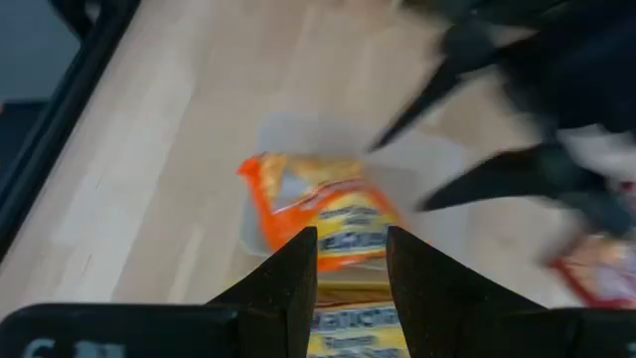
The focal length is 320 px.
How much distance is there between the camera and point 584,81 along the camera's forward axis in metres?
0.151

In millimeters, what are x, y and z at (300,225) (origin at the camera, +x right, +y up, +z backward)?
(-16, -34, -259)

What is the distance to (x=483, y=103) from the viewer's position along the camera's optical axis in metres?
0.400

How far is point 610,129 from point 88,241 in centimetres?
39.6

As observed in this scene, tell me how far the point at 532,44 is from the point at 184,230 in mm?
307

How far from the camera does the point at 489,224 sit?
1.157 ft

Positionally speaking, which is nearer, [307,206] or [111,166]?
[307,206]

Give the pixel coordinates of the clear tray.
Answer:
[283, 134]

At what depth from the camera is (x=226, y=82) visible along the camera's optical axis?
1.203 ft

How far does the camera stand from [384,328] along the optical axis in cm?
23.4

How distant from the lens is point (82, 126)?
0.331 meters

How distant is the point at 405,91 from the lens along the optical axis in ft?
1.282

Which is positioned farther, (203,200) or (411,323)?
(203,200)

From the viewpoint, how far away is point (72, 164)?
0.319m

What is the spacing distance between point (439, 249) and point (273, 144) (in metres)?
0.209

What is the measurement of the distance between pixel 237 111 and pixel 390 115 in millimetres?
176

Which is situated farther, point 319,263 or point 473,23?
point 319,263

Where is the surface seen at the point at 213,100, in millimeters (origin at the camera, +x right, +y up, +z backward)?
(-120, 91, -358)
